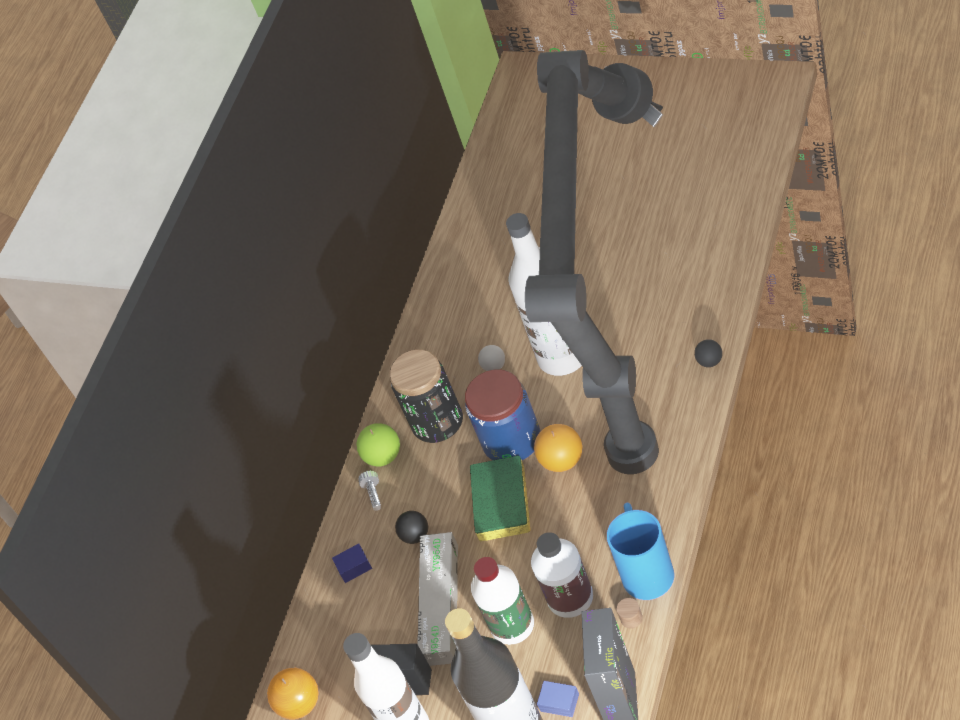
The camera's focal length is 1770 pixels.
Tell me how far into the scene the bottle at column 561, row 576 sits, measured from the camera.
(A) 3 ft
(B) 7 ft
-> (B) 7 ft
Is the camera closer to the box at column 608, row 666 than to the surface at column 737, row 170?
(A) No
(B) Yes
-> (B) Yes
Which one is deeper in the image, the surface at column 513, row 597 or the surface at column 882, row 252?
(A) the surface at column 513, row 597
(B) the surface at column 882, row 252
-> (B) the surface at column 882, row 252
Give an estimate of the distance between the surface at column 882, row 252 and the bottle at column 561, row 576.
(A) 21 ft
(B) 5 ft
(C) 44 ft
(D) 10 ft
-> (B) 5 ft
What is the depth value of the cylinder at column 629, row 613?
(A) 4 ft
(B) 13 ft
(C) 7 ft
-> (C) 7 ft
Let me know the depth of the surface at column 434, row 223.
(A) 6 ft
(B) 10 ft
-> (B) 10 ft
